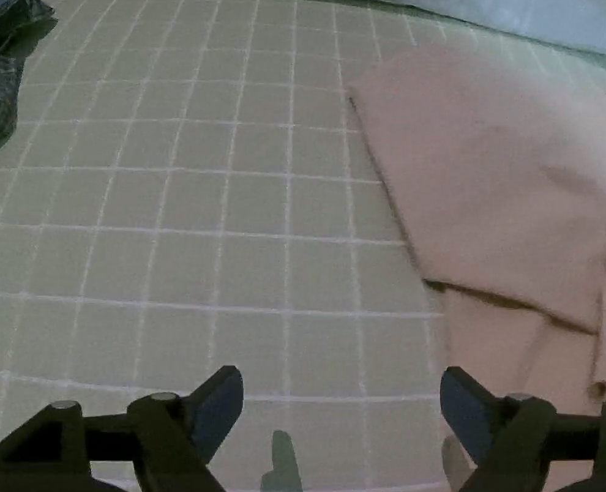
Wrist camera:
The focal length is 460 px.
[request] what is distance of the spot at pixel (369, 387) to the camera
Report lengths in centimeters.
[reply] Roughly 21.8 cm from the viewpoint.
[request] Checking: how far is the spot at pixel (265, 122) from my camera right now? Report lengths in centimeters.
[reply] Depth: 31.1 cm.
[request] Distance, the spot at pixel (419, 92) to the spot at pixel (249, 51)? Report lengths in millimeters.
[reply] Roughly 146 mm.
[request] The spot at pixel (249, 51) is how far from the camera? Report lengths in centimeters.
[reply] Estimated at 35.9 cm.
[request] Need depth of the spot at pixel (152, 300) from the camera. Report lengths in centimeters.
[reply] Estimated at 23.1 cm.
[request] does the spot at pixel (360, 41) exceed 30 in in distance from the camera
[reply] no
